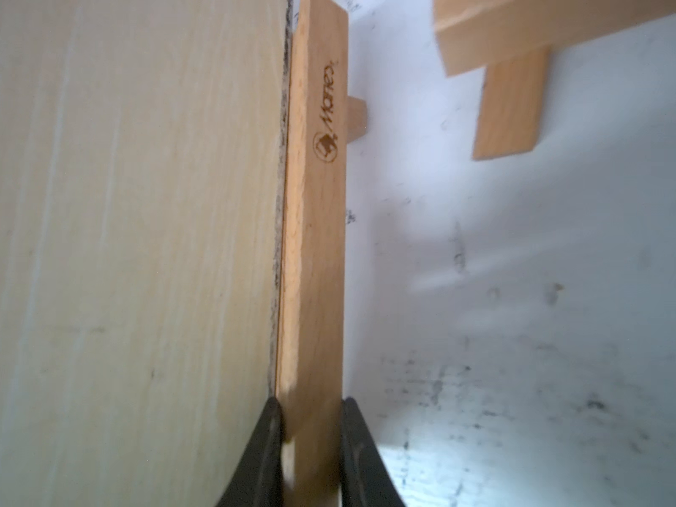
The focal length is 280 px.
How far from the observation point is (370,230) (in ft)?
0.478

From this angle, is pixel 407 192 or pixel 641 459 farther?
pixel 407 192

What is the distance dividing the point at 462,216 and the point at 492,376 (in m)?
0.060

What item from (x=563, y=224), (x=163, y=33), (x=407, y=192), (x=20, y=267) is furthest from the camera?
(x=407, y=192)

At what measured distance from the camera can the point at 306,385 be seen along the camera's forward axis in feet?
0.275

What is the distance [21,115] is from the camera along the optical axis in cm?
6.4

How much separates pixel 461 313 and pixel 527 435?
0.142 feet

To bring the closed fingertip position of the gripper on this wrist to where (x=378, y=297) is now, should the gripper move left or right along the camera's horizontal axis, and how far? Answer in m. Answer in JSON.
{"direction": "right", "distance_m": 0.028}

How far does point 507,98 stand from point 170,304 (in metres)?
0.131

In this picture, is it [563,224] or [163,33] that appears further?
[563,224]

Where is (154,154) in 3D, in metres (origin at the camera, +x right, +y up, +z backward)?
(-0.057, 0.028, -0.082)

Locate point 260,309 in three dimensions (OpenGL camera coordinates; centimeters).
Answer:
(-2.7, -1.8, -9.7)

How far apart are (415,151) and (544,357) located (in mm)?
93

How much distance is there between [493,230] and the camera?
121mm

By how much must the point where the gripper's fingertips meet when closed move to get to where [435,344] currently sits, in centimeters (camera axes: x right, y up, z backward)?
(5.0, 1.4, -3.1)

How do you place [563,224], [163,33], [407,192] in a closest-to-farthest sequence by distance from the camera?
[163,33] → [563,224] → [407,192]

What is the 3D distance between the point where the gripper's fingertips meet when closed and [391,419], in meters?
0.051

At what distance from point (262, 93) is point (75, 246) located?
80 millimetres

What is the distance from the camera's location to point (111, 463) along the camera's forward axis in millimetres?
69

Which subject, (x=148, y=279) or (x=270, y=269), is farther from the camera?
(x=270, y=269)

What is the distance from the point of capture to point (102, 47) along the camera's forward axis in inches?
3.02

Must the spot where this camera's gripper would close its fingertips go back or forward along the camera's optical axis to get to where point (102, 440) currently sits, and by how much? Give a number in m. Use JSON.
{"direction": "back", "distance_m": 0.027}

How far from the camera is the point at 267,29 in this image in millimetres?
113

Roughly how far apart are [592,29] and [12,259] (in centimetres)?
17.4

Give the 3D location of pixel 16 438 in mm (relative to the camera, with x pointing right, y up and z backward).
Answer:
(-75, -40, -59)

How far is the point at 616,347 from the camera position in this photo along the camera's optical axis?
10.2 centimetres

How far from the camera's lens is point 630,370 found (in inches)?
3.92
